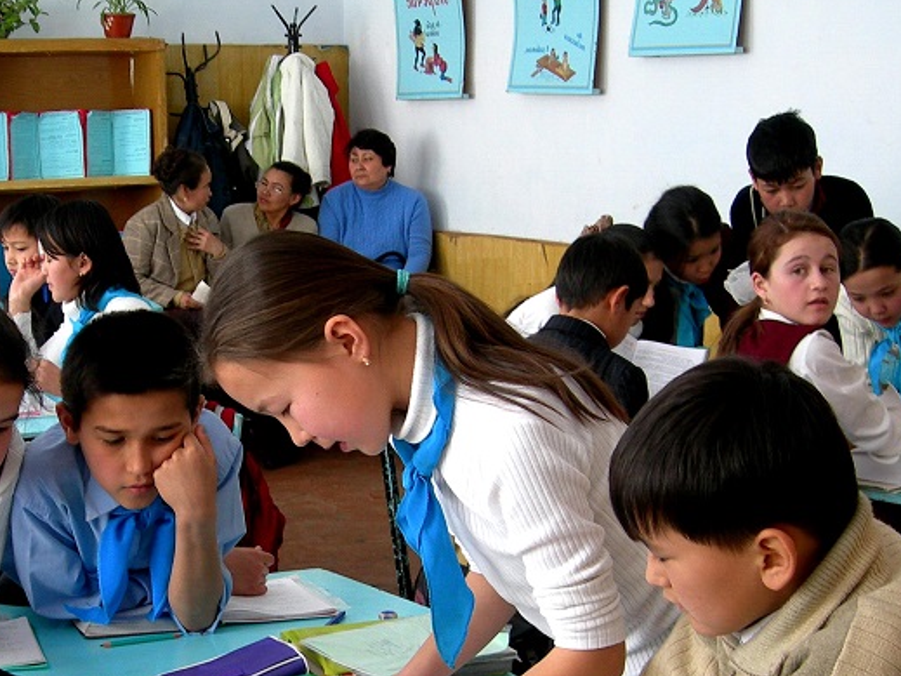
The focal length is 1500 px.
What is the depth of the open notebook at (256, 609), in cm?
212.1
